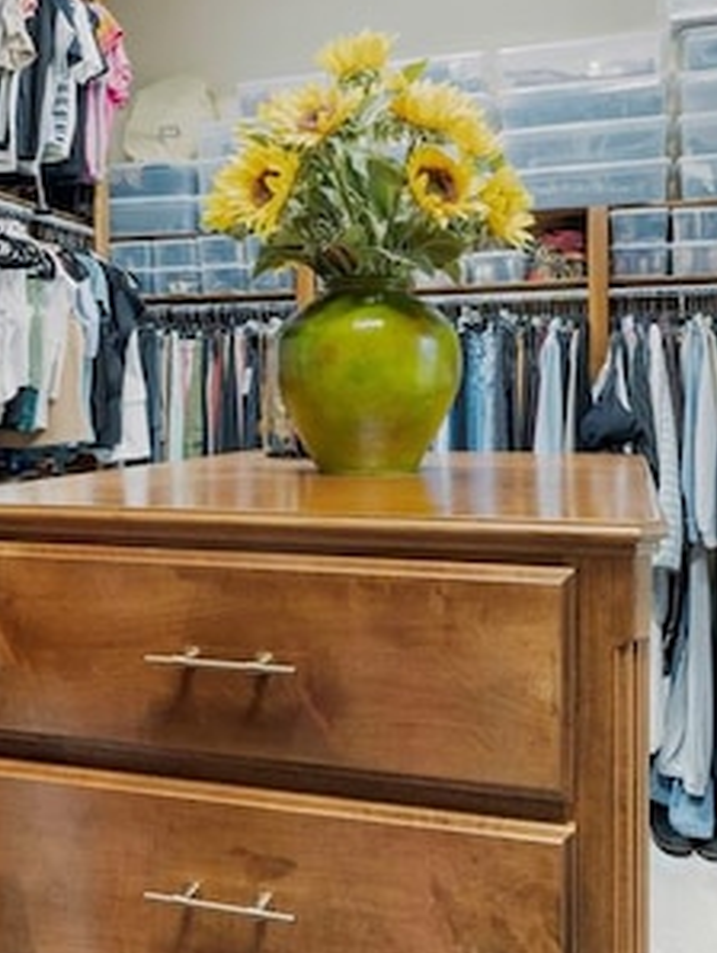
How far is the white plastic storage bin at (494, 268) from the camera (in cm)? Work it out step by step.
Opposite edges: (461, 269), (529, 265)
Actual span ≈ 20.9 cm
Apparent span = √((529 − 461)² + (269 − 265)²) = 68 px
Focal length ≈ 930 px
Distance from the camera = focal length × actual span ÷ apparent span = 930 × 20.9 ÷ 68 = 285.8 cm
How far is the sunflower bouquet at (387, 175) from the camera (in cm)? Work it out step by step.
Opposite edges: (203, 200), (531, 200)
Actual span ≈ 36.1 cm
Apparent span = 531 − 203 = 328 px
Distance from the camera = focal length × actual span ÷ apparent span = 930 × 36.1 ÷ 328 = 102.4 cm
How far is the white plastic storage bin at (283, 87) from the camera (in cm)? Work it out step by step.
Opposite edges: (240, 114), (323, 73)
Actual span ≈ 30.1 cm
Apparent span = √((323 − 240)² + (114 − 73)²) = 93 px
Distance from the camera = focal length × actual span ÷ apparent span = 930 × 30.1 ÷ 93 = 301.0 cm
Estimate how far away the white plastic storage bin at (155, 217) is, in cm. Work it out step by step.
Opposite edges: (109, 219), (200, 216)
Actual span ≈ 31.6 cm
Apparent span = √((200 − 109)² + (219 − 216)²) = 91 px
Distance from the camera = focal length × actual span ÷ apparent span = 930 × 31.6 ÷ 91 = 322.9 cm
